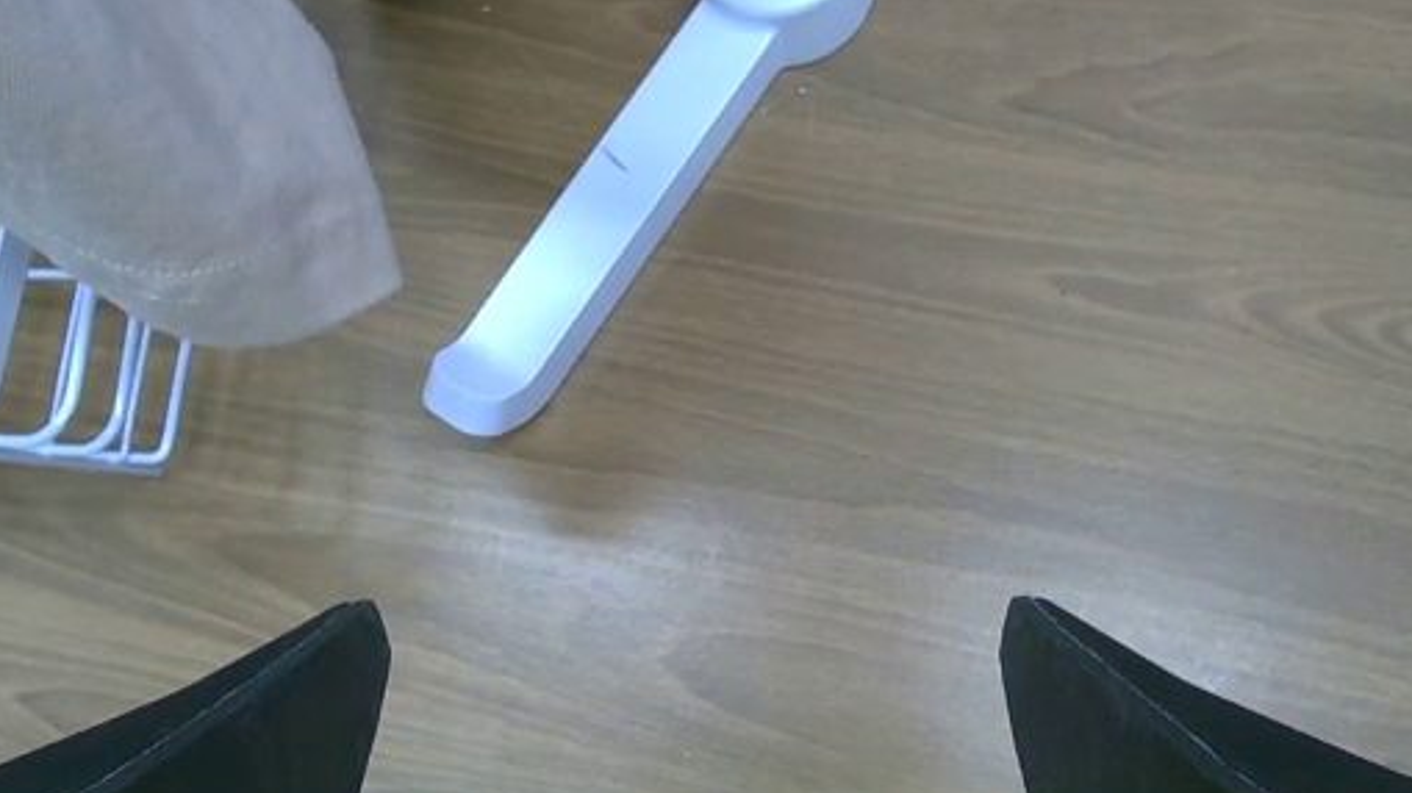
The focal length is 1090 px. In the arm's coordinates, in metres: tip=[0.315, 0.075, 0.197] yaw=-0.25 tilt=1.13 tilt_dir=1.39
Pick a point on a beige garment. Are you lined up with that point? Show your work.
Beige garment: pixel (67, 34)
Going straight down, the gripper lands at: (806, 699)
Gap right in the image ~ -0.095 m
Gap up in the image ~ 0.093 m
Image right, in the arm's axes = (cos(yaw), sin(yaw)) = (cos(-0.25), sin(-0.25)) = (0.969, -0.247)
Image up, in the arm's axes = (-sin(yaw), cos(yaw)) = (0.247, 0.969)
Move = gap right * image right + gap up * image up = -0.095 * (0.969, -0.247) + 0.093 * (0.247, 0.969) = (-0.069, 0.114) m
Target = tip + move = (0.315, 0.075) + (-0.069, 0.114) = (0.246, 0.189) m
Length of the move = sqrt((-0.069)**2 + 0.114**2) = 0.133 m
Lined up (within 0.02 m)? 0.133 >= 0.02, so no
